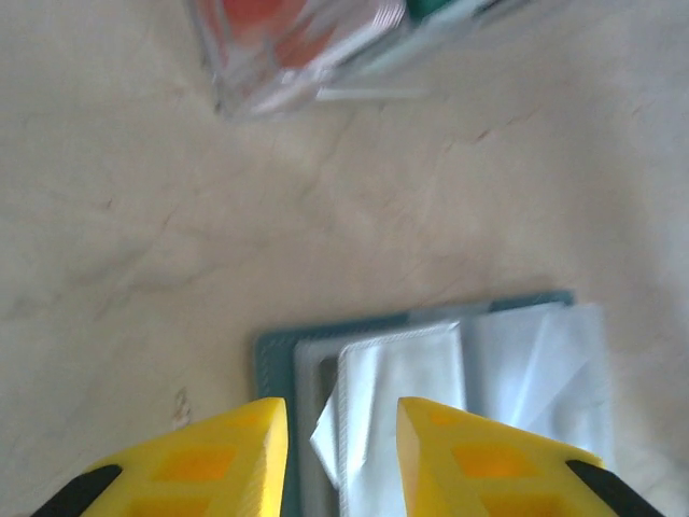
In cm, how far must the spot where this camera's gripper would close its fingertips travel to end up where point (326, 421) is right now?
3.6

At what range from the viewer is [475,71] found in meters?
0.185

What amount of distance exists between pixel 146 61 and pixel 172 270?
0.196ft

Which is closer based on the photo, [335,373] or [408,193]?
[335,373]

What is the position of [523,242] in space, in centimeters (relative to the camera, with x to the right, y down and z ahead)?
(8.5, -0.8, 19.3)

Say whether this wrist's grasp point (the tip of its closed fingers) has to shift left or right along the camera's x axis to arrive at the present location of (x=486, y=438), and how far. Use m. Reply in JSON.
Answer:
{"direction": "right", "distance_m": 0.024}

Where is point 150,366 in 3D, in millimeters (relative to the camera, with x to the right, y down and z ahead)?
(-51, 29, 114)

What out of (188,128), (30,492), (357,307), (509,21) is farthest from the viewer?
(509,21)

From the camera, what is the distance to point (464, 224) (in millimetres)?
175

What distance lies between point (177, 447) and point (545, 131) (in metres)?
0.211

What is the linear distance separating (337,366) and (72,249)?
0.267 feet

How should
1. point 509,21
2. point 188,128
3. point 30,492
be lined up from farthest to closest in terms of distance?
point 509,21
point 188,128
point 30,492

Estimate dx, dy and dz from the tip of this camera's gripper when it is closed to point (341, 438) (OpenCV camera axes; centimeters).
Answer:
(0.0, 1.8, 3.3)

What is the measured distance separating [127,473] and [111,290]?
0.204 feet

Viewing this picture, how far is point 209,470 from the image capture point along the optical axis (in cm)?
7.1

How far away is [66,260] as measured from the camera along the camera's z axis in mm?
106

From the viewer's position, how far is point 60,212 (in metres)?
0.106

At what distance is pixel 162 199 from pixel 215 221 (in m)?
0.016

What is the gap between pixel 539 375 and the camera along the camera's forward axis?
0.177m

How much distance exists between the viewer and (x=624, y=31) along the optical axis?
25.2 centimetres

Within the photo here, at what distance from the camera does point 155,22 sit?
12.1 centimetres

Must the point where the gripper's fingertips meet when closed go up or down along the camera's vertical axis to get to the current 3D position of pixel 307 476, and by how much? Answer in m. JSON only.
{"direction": "down", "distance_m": 0.030}

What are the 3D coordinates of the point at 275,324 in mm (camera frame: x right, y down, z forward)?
(-20, 20, 132)

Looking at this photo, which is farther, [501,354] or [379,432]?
[501,354]

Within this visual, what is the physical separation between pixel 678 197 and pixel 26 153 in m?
0.344

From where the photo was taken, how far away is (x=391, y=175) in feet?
0.520

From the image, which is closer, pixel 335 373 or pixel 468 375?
pixel 335 373
